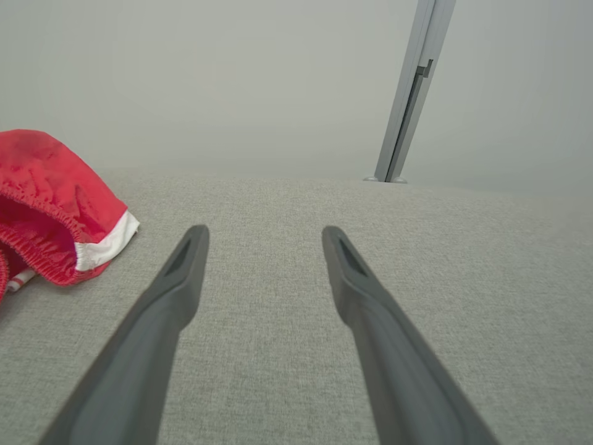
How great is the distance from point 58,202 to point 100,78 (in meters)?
0.547

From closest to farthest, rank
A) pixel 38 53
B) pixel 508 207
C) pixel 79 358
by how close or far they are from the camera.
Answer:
1. pixel 79 358
2. pixel 508 207
3. pixel 38 53

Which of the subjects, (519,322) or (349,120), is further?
(349,120)

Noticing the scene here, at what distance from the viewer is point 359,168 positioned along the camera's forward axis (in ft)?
2.399

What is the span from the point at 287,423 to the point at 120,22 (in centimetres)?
72.3

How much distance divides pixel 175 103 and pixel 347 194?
1.557 ft

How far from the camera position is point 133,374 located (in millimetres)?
60

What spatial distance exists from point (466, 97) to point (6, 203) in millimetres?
770

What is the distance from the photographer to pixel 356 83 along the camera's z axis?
62.5 centimetres

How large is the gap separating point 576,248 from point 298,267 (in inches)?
11.81

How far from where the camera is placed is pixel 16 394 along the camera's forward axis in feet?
0.517

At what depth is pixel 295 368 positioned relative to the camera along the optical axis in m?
0.189

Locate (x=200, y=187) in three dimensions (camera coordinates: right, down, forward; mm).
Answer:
(-122, -44, 373)

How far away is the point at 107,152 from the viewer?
27.70 inches

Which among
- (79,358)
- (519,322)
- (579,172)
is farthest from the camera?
(579,172)

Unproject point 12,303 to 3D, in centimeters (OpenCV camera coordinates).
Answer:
(-21.0, 6.1, 20.4)

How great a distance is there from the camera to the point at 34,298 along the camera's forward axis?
0.209 metres

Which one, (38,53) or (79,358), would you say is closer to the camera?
(79,358)

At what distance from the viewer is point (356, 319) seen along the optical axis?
7.7 cm

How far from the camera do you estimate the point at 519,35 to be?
582 millimetres

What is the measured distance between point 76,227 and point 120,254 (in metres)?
0.050

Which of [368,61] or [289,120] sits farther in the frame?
[289,120]

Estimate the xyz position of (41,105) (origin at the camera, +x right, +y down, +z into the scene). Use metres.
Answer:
(-0.594, -0.274, 0.638)
